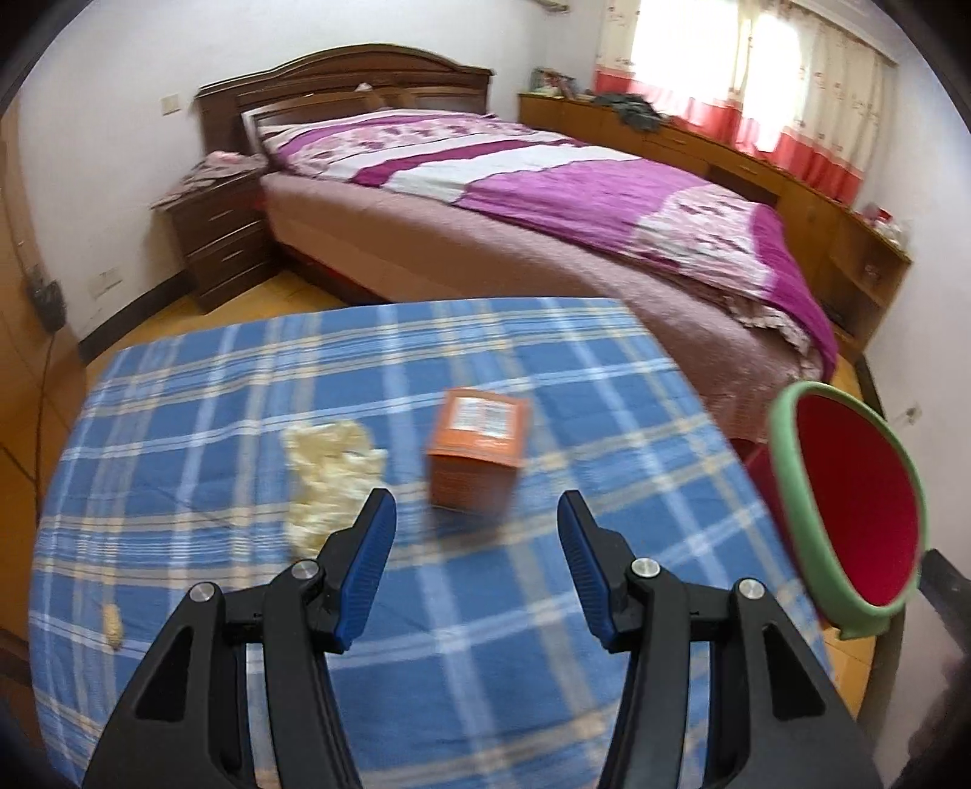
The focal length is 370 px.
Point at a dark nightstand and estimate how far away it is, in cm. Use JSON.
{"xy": [222, 237], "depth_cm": 114.0}
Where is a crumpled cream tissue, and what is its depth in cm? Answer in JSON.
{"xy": [328, 474], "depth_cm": 16.5}
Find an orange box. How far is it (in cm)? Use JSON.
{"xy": [477, 448], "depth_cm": 16.6}
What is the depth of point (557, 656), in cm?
14.5
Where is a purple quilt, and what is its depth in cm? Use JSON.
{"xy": [546, 181], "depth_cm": 83.8}
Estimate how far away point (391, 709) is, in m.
0.122
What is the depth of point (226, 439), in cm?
21.3
